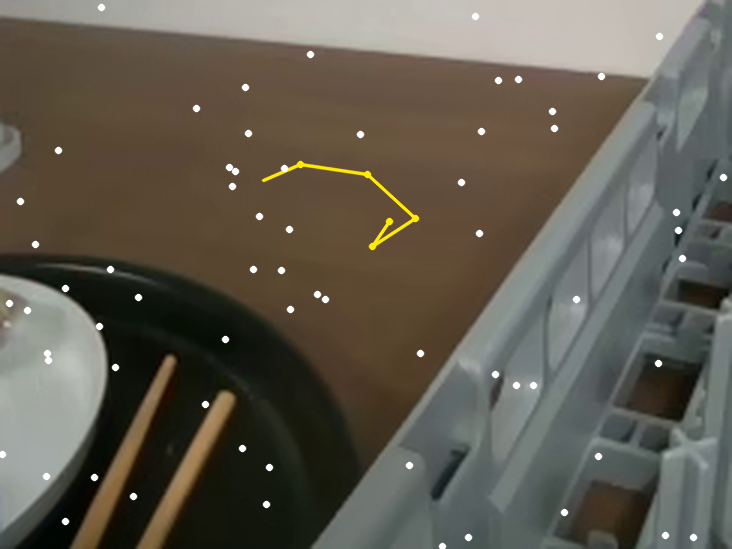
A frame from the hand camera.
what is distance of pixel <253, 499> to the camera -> About 34.3 centimetres from the camera.
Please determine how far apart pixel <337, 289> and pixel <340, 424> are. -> Somewhere around 11.5 centimetres.
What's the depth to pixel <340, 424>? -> 34.5 centimetres from the camera.
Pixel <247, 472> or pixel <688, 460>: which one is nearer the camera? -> Pixel <688, 460> is closer.
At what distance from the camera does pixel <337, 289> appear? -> 45.1 centimetres, roughly.
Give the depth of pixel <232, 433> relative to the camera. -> Roughly 37.0 centimetres from the viewpoint.
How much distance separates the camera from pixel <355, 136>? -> That's 58.1 centimetres.
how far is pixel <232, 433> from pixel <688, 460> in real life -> The distance is about 19.7 centimetres.
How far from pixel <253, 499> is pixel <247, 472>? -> About 1.3 centimetres.
